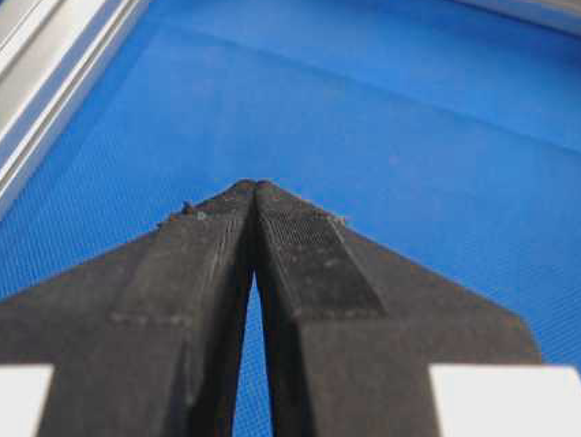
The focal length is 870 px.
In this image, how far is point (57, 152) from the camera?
270 mm

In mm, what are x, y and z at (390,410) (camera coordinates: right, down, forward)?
(8, 14, 67)

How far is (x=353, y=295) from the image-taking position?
0.085m

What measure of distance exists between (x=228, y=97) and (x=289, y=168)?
36 mm

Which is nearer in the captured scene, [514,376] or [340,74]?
[514,376]

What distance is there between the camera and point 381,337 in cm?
7.5

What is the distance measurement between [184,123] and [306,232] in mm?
176

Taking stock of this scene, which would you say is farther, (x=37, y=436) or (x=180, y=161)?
(x=180, y=161)

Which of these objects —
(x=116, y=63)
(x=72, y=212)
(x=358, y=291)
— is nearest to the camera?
(x=358, y=291)

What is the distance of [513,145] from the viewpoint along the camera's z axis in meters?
0.287

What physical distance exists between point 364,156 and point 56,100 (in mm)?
100

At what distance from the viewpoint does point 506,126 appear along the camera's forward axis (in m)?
0.292

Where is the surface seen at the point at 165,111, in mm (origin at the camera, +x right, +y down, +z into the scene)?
(-41, -35, 284)

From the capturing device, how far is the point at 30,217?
255 mm

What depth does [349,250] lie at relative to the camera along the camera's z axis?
102 mm

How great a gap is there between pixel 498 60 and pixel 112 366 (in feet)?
0.865

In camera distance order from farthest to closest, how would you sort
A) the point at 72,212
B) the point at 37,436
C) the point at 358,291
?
the point at 72,212, the point at 358,291, the point at 37,436

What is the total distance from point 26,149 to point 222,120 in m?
0.064

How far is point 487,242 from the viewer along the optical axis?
26.4 centimetres

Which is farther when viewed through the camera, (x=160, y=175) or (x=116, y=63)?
(x=116, y=63)

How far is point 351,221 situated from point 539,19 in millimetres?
116

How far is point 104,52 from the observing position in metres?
0.288

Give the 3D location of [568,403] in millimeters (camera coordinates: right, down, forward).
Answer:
(21, 14, 67)
